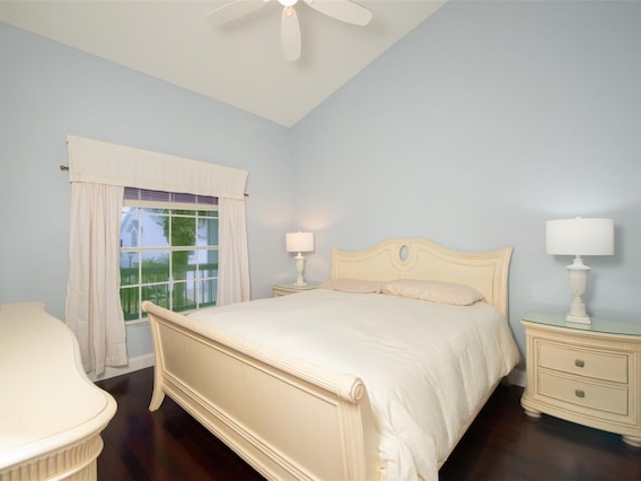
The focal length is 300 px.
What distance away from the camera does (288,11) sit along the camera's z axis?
2003 millimetres

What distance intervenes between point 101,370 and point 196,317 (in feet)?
4.47

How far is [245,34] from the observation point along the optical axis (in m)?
2.76

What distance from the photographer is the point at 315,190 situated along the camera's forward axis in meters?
4.04

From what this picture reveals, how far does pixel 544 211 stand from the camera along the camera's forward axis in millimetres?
2334

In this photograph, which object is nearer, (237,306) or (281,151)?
(237,306)

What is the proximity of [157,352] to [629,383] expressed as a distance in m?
3.00

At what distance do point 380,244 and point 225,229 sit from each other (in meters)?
1.82

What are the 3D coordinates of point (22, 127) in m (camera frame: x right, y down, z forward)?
(-2.34, -0.89, 2.32)

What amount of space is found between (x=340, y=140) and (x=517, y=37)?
194 centimetres

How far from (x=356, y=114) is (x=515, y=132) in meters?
1.74

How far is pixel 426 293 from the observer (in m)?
2.47

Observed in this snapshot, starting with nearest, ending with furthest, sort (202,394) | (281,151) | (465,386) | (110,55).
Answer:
(465,386) → (202,394) → (110,55) → (281,151)

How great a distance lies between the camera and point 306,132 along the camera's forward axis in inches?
164

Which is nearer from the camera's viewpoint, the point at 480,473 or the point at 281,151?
the point at 480,473

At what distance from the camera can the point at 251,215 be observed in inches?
150

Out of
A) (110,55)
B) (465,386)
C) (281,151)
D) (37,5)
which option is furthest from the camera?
(281,151)

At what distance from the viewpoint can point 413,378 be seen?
1.19m

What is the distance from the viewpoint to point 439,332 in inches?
64.9

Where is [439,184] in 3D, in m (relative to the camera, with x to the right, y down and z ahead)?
(1.17, -0.55, 2.89)

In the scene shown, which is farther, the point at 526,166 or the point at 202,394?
the point at 526,166

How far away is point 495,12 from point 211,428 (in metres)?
3.84

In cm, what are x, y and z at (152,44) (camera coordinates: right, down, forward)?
(-151, -176, 267)
